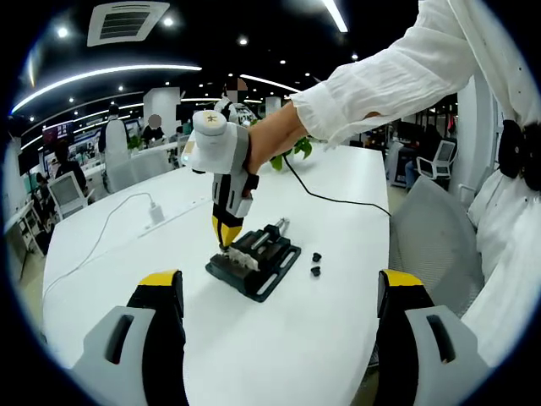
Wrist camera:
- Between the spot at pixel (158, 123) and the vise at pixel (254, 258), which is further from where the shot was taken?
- The spot at pixel (158, 123)
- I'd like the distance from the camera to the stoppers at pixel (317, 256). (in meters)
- 0.33 meters
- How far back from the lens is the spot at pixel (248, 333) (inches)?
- 8 inches
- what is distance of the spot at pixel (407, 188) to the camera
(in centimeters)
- 232 centimeters
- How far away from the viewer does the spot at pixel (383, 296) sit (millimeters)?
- 75 millimeters
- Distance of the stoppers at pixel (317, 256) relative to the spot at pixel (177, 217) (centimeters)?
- 42 centimeters
